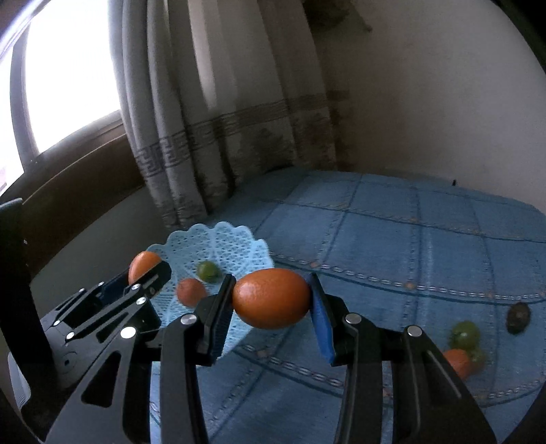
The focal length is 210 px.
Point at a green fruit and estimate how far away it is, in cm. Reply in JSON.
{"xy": [207, 270], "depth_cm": 26.5}
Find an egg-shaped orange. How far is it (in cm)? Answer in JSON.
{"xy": [270, 298], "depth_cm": 9.3}
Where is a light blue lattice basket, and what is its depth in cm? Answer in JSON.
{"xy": [230, 247], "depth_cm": 28.4}
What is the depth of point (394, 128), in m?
0.826
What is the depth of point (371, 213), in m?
0.318
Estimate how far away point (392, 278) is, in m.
0.218
